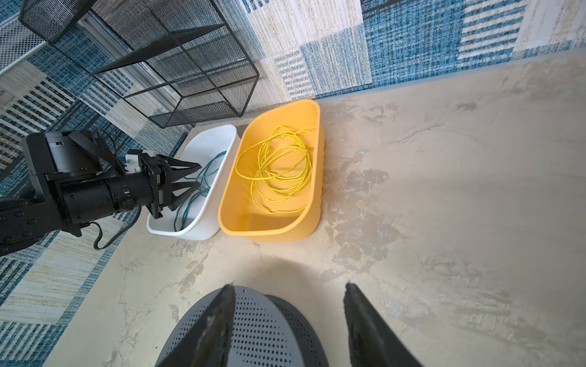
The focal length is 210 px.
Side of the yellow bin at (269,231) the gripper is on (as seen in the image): right
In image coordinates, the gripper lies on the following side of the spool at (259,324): right.
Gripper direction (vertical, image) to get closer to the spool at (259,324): down.
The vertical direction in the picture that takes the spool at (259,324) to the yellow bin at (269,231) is up.
